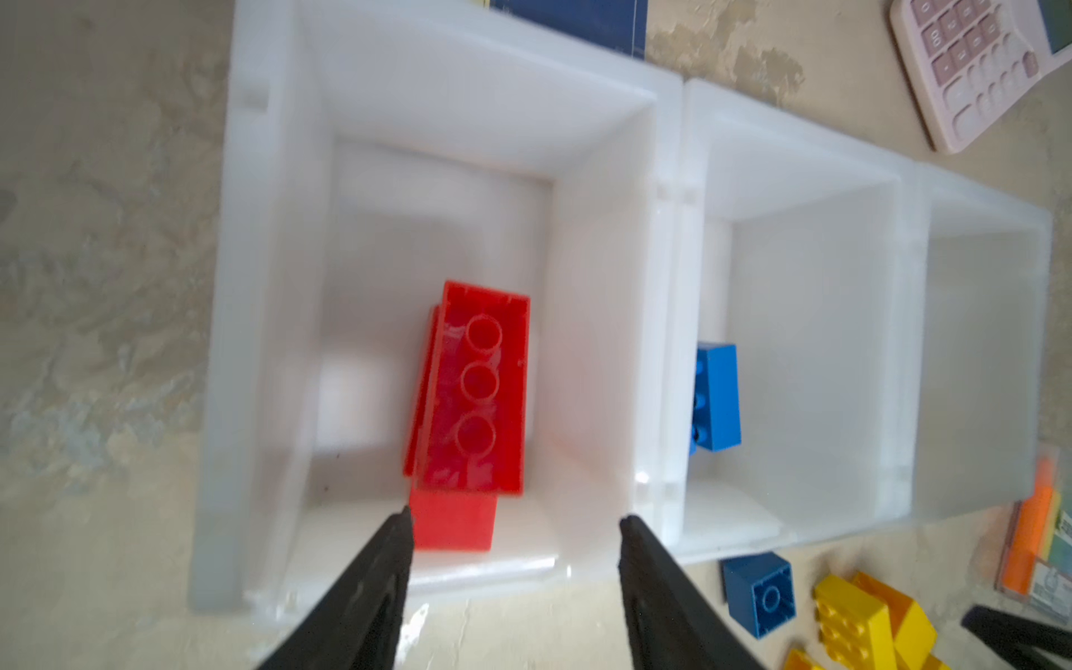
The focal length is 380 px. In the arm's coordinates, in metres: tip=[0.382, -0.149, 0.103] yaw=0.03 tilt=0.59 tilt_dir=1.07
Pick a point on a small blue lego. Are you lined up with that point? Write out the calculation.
Small blue lego: pixel (757, 578)
Spot straight below the gripper: (491, 505)
Error right in the picture ≈ 0.171 m
Error up in the picture ≈ -0.082 m
Picture right, in the arm's axes = (cos(yaw), sin(yaw)) = (cos(0.03), sin(0.03)) = (1.000, 0.030)
Picture up, in the arm's axes = (-sin(yaw), cos(yaw)) = (-0.030, 1.000)
Move = error right × picture right + error up × picture up = 0.171 × (1.000, 0.030) + (-0.082) × (-0.030, 1.000) = (0.173, -0.077) m
New position = tip + move = (0.382, -0.149) + (0.173, -0.077) = (0.555, -0.226) m
Distance to move = √(0.173² + (-0.077)²) = 0.189 m
Lined up (within 0.02 m)? 0.189 ≥ 0.02, so no
